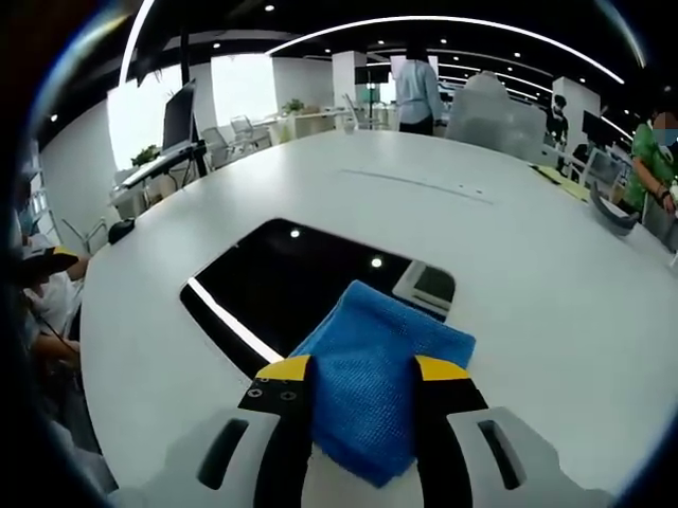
Question: Point (405,337) vs point (271,88): is the first one nearer the camera?
a: Yes
b: No
Answer: a: Yes

Question: Point (467,378) vs point (302,127): is the first one nearer the camera?
a: No
b: Yes
Answer: b: Yes

Question: Point (482,225) vs point (367,445): is the first one nearer the camera?
a: No
b: Yes
Answer: a: No

Question: How much distance separates the camera from point (400,430)?
a: 6.5 in
b: 3.1 in
Answer: b: 3.1 in

Question: How far is point (482,225) away from point (271,88)?
a: 370.3 in
b: 223.3 in
Answer: b: 223.3 in

